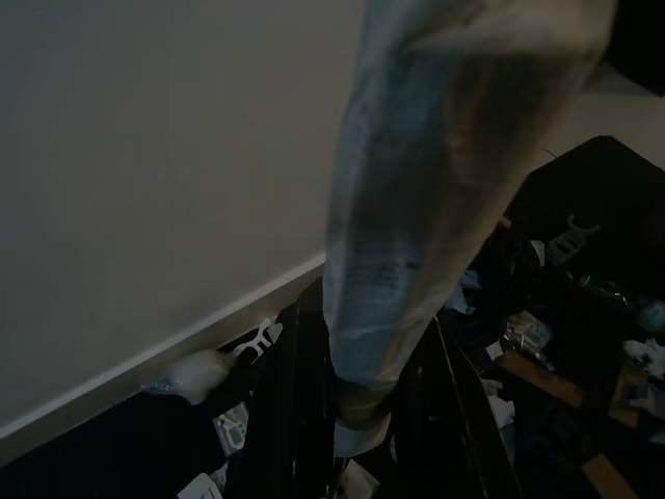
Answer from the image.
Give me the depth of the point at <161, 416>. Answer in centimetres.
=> The point at <161, 416> sits about 53.0 cm away.
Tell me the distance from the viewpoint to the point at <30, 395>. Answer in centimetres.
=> Around 47.8 cm.
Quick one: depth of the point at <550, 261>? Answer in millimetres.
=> The point at <550, 261> sits about 553 mm away.
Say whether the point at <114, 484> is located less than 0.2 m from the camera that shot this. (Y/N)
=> N
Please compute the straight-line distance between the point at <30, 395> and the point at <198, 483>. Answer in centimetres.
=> Around 22.1 cm, point to point.
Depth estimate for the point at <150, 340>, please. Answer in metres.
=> Maybe 0.510 m.
